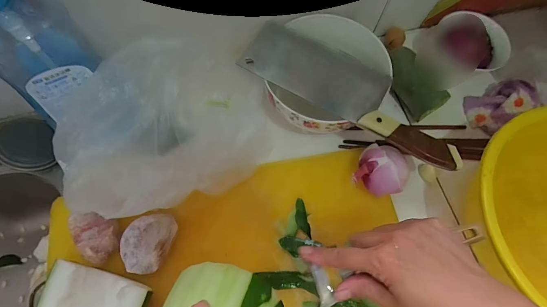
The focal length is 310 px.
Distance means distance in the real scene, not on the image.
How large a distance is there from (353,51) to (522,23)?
405 mm

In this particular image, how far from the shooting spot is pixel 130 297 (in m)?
0.32

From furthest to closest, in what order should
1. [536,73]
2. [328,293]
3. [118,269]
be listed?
[536,73] → [118,269] → [328,293]

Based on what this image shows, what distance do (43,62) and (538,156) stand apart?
2.059ft

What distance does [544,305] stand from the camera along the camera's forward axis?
304 millimetres

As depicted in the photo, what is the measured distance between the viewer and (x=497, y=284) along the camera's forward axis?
0.24 m

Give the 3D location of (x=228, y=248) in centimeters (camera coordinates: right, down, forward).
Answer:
(-5.8, 12.2, 39.4)

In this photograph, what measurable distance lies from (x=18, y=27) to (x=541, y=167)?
649mm

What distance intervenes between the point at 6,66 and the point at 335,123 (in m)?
0.36

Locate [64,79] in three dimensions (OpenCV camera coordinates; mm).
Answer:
(-228, -81, 336)

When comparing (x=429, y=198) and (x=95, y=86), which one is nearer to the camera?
(x=95, y=86)

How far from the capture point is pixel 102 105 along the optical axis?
0.34m

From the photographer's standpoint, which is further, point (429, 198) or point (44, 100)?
point (429, 198)

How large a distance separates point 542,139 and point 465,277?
29.5cm

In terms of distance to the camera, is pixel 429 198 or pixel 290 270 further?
pixel 429 198

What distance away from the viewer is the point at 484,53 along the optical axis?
1.541 ft

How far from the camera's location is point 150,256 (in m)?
0.35

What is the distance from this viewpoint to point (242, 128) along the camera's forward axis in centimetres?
42.5

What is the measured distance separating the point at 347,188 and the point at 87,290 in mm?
340

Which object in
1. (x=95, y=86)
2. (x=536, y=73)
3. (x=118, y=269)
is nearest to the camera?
(x=95, y=86)

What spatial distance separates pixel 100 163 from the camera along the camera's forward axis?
0.33 meters

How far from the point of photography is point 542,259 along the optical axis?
42.5 centimetres

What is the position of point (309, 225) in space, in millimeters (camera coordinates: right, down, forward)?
(48, 96, 408)
